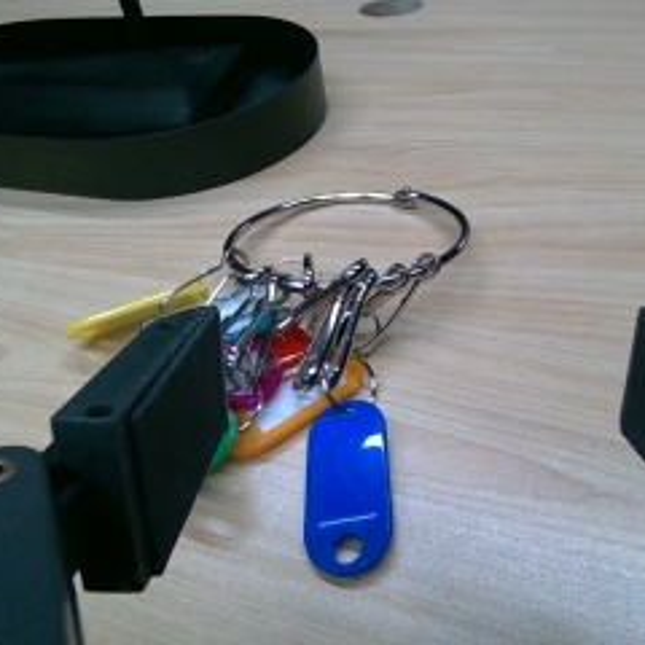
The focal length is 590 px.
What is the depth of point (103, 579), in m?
0.07
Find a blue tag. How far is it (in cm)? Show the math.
Pixel: (348, 520)
Edge pixels: (307, 489), (388, 489)
Span in the image = 388 - 307 = 81 px
True span ≈ 2.0 cm
Distance = focal length * true span / span in the image = 590 * 2.0 / 81 = 14.6 cm
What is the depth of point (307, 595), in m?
0.13
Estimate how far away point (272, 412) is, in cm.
16.3
